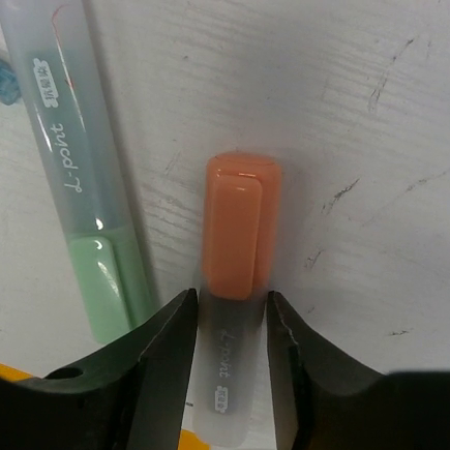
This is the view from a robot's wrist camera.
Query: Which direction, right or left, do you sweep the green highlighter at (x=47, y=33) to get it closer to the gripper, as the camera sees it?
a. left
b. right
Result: b
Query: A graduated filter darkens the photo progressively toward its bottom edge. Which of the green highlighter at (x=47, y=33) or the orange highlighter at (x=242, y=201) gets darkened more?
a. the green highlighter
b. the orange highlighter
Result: b
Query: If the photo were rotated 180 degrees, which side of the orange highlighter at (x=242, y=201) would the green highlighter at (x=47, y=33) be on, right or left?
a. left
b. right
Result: b
